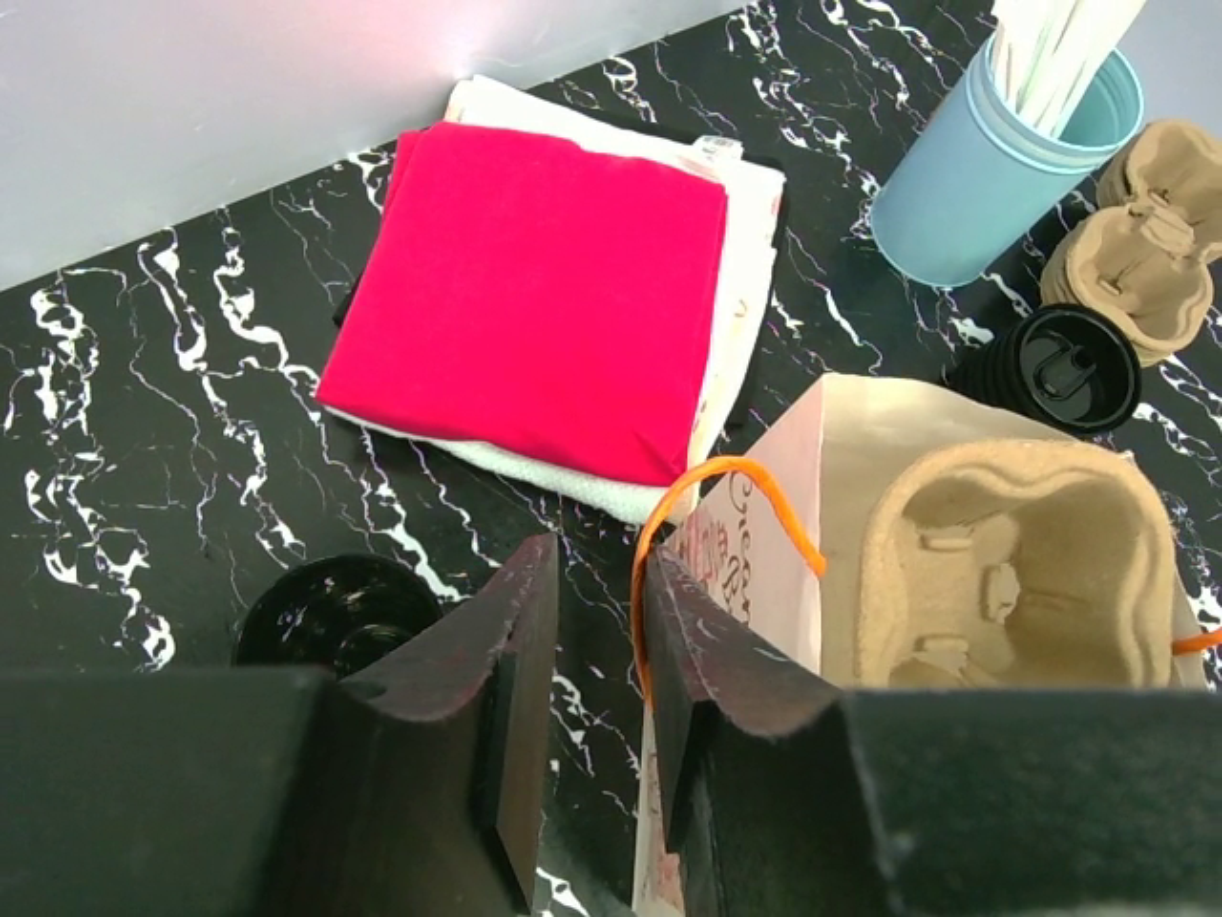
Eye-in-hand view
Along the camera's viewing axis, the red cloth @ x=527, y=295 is 468 mm out.
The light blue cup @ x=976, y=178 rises 151 mm from the work surface.
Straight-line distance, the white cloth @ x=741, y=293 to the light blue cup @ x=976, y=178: 168 mm.
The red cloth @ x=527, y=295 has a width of 219 mm.
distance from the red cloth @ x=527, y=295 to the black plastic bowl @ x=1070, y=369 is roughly 361 mm
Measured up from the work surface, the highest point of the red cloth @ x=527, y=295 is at 61 mm.
